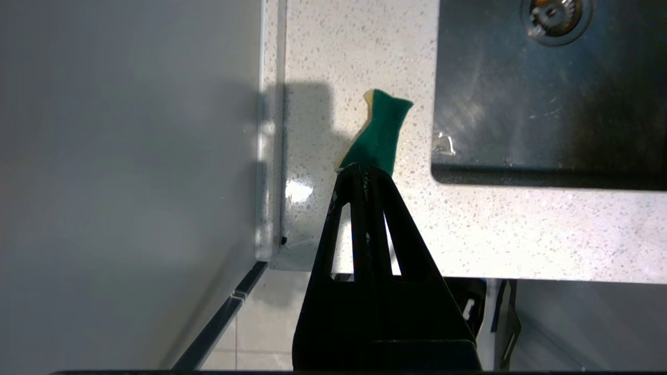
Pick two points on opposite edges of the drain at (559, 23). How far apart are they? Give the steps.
Real size ~ 10.5 cm
Endpoints: (523, 23), (588, 23)
Size in pixels = 588 - 523 = 65 px
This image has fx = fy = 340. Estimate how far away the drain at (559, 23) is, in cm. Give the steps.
Distance from the camera = focal length * real size / size in pixels = 340 * 10.5 / 65 = 54.9 cm
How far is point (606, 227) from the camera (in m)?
0.35
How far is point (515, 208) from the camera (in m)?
0.35
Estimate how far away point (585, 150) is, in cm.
54.9
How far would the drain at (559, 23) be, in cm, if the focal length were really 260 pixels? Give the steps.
Distance from the camera = focal length * real size / size in pixels = 260 * 10.5 / 65 = 42.0 cm
